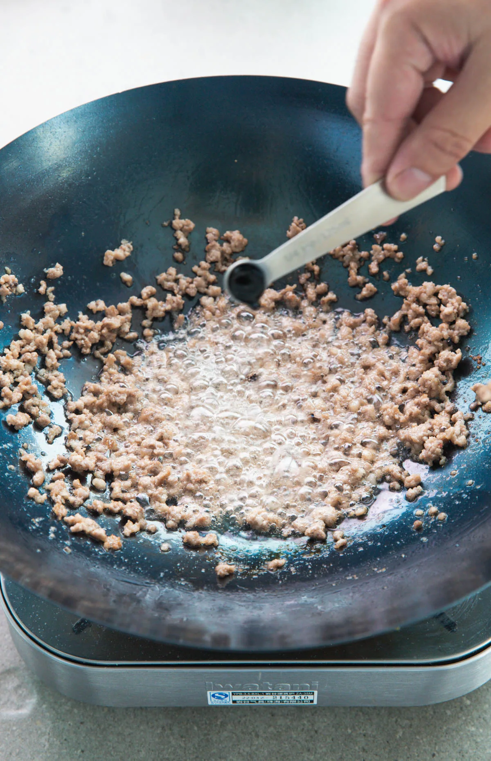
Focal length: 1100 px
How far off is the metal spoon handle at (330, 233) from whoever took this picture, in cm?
51.6 cm

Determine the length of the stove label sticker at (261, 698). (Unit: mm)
56 mm

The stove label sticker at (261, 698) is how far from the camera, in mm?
568 mm

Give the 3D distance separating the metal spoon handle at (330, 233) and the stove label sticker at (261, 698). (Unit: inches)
9.5 in

